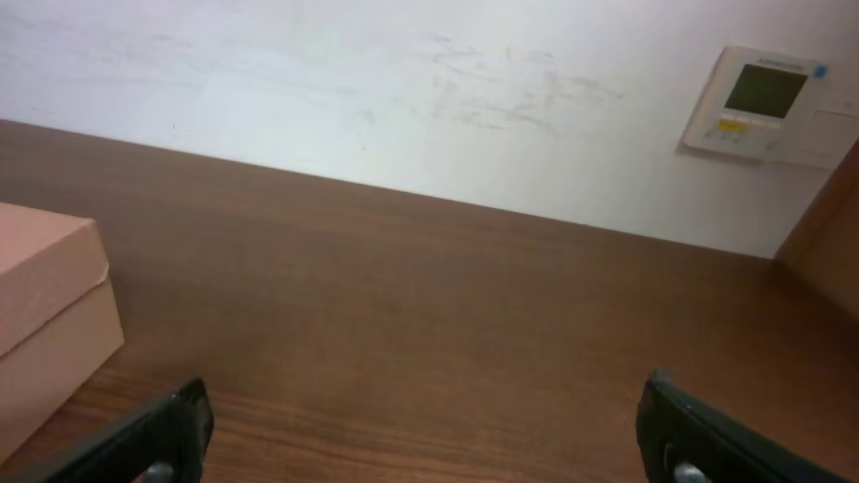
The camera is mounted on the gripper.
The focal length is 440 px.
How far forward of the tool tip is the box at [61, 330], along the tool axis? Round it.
13cm in the pointing direction.
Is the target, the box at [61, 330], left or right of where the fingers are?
My answer: left.
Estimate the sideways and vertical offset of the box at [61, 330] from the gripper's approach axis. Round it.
Shift 21cm left and 8cm down.
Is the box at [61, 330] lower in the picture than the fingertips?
No.
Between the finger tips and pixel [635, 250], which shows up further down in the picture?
The finger tips are further down in the picture.
